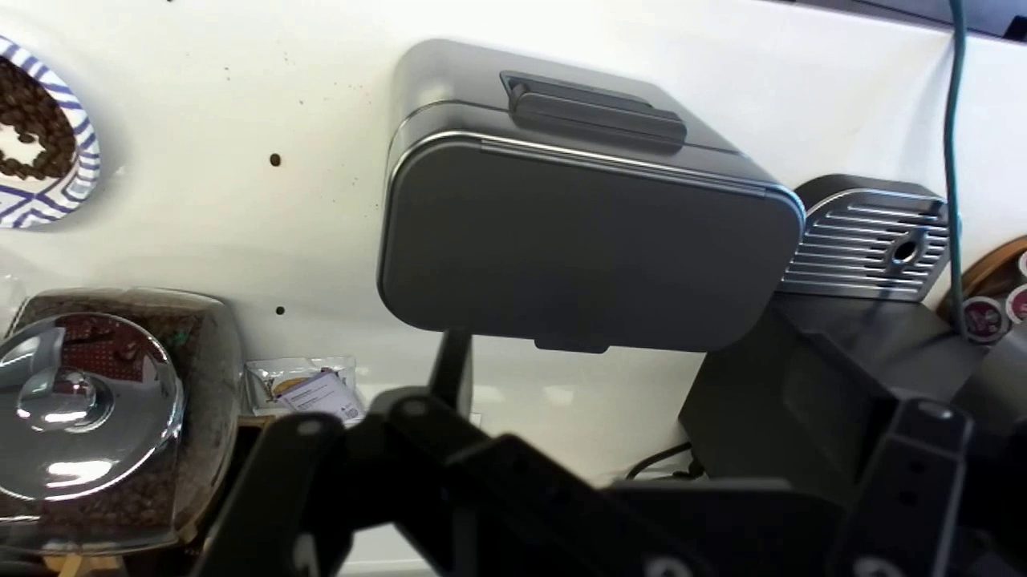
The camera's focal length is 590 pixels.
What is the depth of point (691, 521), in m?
0.089
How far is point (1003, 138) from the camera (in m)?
0.581
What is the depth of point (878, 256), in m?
0.598
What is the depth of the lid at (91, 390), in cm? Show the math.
Physical span ≈ 12.5 cm
Edges: (91, 313), (91, 493)
Span in pixels = 493 - 313 = 180 px
Depth = focal length × physical span / span in pixels = 590 × 12.5 / 180 = 41.0 cm
